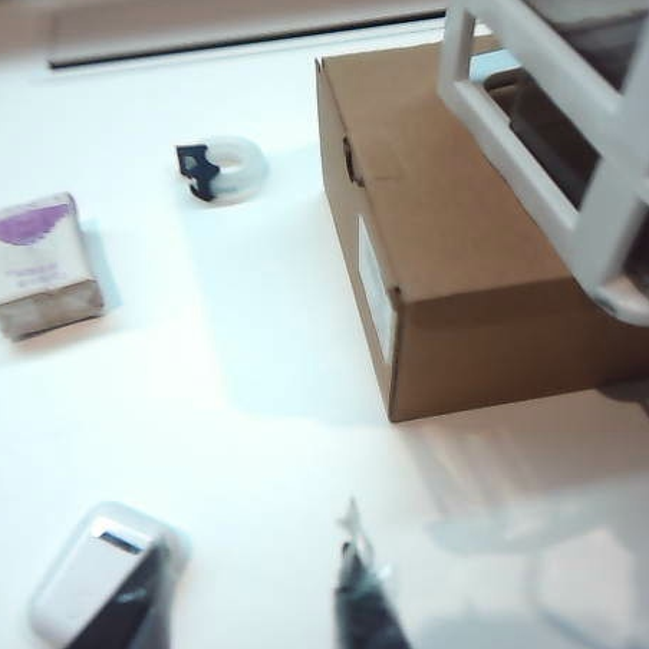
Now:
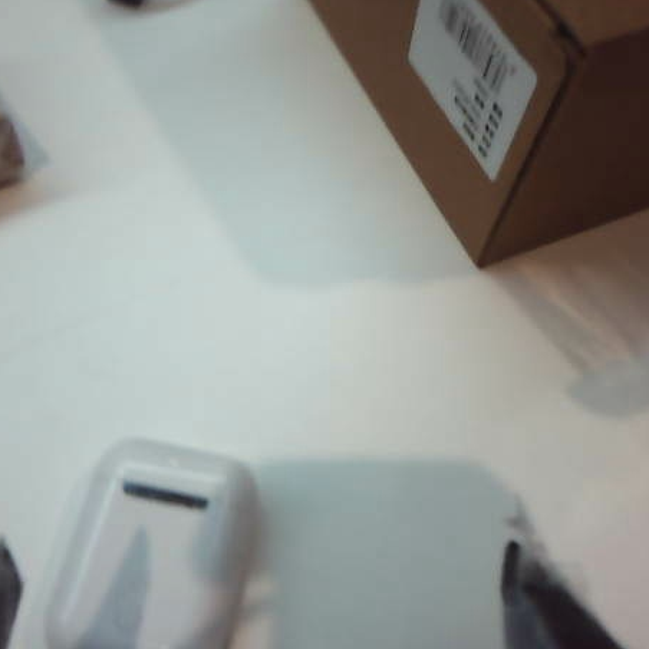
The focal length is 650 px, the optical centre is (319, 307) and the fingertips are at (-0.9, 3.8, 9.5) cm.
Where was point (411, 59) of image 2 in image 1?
[360, 272]
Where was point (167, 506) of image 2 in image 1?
[115, 548]
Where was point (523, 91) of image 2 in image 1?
[388, 317]
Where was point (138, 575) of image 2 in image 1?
[86, 586]
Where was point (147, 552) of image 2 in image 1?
[95, 573]
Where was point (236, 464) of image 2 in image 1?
[168, 529]
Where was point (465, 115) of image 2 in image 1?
[377, 318]
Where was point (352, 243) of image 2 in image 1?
[306, 391]
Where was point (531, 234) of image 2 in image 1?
[429, 406]
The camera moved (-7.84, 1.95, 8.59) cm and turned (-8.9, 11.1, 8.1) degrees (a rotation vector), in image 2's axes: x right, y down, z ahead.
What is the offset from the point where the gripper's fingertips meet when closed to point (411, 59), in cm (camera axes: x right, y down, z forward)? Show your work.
Same point in image 1: (360, 272)
Lens distortion: small
With the camera's turn undone = (360, 272) rotated by (8.9, -11.1, -8.1) degrees = (220, 172)
Disparity in x = 220 - 411 = -191 px
Pixels from centre = 220 - 319 = -99 px
Depth = (focal length · move right - pixels from centre · move ahead) / disparity = (650 · (-7.84) - (-99) · 8.59) / (-191) = (-5096 - (-850.41)) / (-191) = -4245.59 / (-191) = 22.2 cm
Right of the camera = (x - centre x) · depth / focal length = (411 - 319) · 22.2 / 650 = 3.1 cm
Down from the camera = (y - centre y) · depth / focal length = (59 - 307) · 22.2 / 650 = -8.5 cm
Offset = (right, down, depth) - fingertips = (3.1, -8.5, 22.2) - (-0.9, 3.8, 9.5) = (4.0, -12.3, 12.7) cm
Is that point where the fingertips would close? no
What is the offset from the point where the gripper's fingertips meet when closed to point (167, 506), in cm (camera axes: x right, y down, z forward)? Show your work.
Same point in image 1: (115, 548)
Lens distortion: small
With the camera's turn undone = (115, 548) rotated by (8.9, -11.1, -8.1) degrees = (12, 488)
Disparity in x = 12 - 167 = -155 px
Pixels from centre = 12 - 319 = -307 px
Depth = (focal length · move right - pixels from centre · move ahead) / disparity = (650 · (-7.84) - (-307) · 8.59) / (-155) = (-5096 - (-2637.13)) / (-155) = -2458.87 / (-155) = 15.9 cm
Right of the camera = (x - centre x) · depth / focal length = (167 - 319) · 15.9 / 650 = -3.7 cm
Down from the camera = (y - centre y) · depth / focal length = (506 - 307) · 15.9 / 650 = 4.9 cm
Offset = (right, down, depth) - fingertips = (-3.7, 4.9, 15.9) - (-0.9, 3.8, 9.5) = (-2.8, 1.1, 6.4) cm
Is that point where the fingertips would close? no
